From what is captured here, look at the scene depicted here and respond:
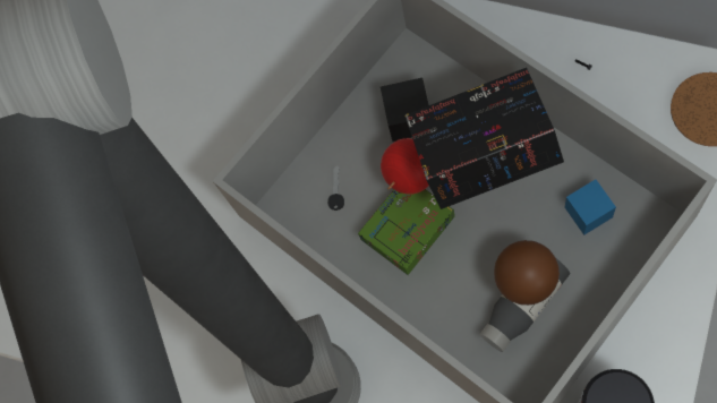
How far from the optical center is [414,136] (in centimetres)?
107.5

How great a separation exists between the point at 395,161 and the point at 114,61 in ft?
2.233

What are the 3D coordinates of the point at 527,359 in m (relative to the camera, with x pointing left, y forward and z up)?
(-0.175, 1.133, -0.164)

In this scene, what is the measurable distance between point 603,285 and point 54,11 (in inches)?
33.02

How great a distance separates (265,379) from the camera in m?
0.973

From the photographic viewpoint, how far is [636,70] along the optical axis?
122.1 centimetres

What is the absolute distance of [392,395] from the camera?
114.2 cm

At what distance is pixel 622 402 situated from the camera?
99.1 cm

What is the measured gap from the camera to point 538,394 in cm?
112.0

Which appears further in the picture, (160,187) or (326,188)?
(326,188)

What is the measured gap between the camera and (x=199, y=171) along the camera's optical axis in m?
1.249

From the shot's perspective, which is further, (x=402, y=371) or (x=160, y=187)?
(x=402, y=371)

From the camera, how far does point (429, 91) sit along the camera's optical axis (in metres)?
1.241

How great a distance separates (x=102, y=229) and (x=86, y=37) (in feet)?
0.245

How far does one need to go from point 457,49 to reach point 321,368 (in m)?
0.424

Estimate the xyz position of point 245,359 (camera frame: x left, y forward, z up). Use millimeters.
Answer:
(89, 865, -124)

